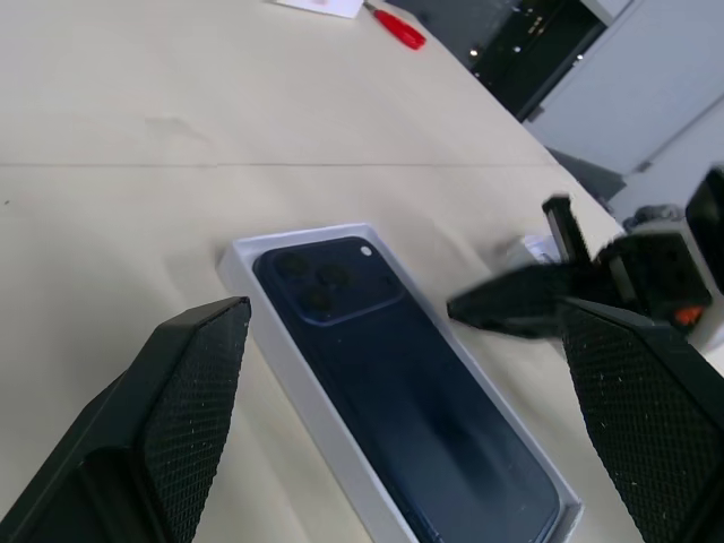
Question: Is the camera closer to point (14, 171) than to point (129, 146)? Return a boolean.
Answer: True

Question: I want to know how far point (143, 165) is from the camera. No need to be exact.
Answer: ~9in

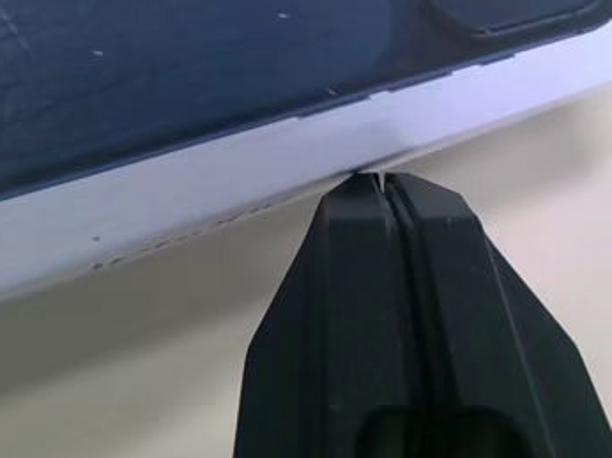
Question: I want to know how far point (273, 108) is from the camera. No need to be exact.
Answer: ~4in

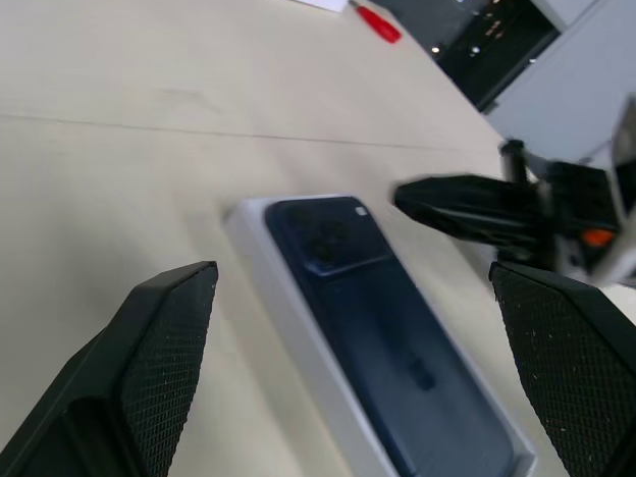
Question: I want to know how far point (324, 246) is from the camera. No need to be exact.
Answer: ~8in

